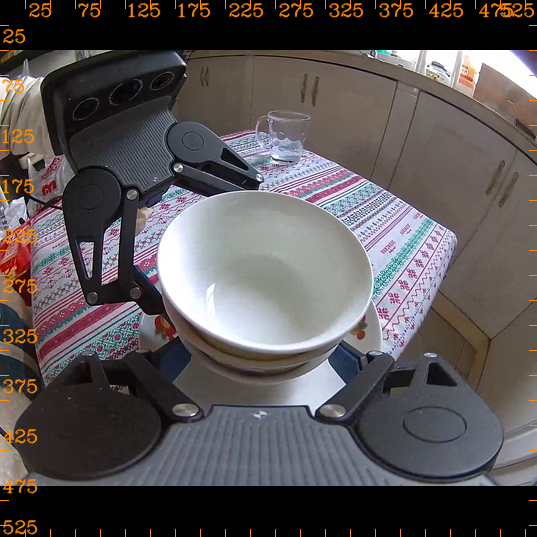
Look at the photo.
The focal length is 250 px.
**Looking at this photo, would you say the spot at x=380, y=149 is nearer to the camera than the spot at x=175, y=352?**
nope

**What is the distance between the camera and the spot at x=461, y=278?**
76.7 centimetres

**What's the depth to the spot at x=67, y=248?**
27.7 centimetres

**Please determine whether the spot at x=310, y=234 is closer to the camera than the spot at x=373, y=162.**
yep

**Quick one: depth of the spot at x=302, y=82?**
83.5 centimetres

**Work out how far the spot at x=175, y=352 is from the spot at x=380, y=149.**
100.8 centimetres

